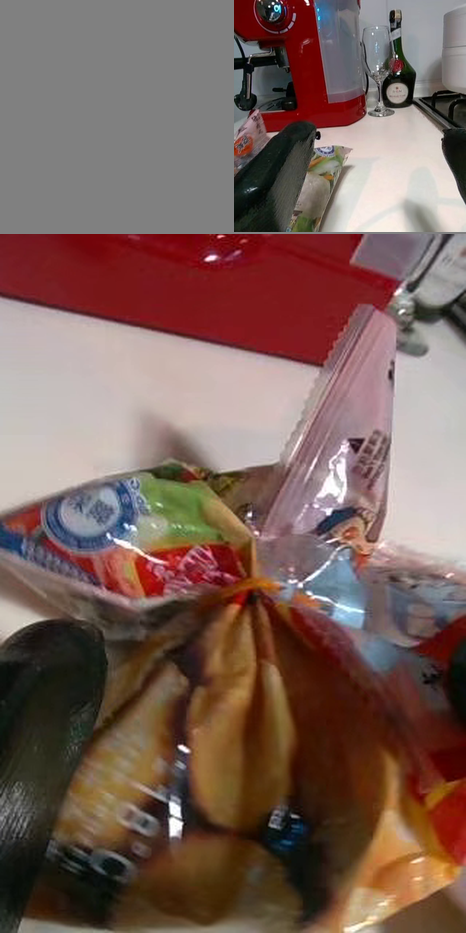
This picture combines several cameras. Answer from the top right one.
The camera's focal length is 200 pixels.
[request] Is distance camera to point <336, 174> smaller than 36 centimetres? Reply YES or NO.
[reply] YES.
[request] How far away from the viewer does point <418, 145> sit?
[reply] Around 28.6 centimetres.
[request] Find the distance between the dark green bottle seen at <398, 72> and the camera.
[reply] Around 47.8 centimetres.
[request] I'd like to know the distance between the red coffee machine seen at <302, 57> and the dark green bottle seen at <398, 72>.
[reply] Around 23.3 centimetres.
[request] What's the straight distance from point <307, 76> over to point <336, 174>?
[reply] Around 25.5 centimetres.
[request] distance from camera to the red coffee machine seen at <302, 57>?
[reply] Around 38.0 centimetres.
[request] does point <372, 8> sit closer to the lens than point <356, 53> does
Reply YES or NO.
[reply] NO.
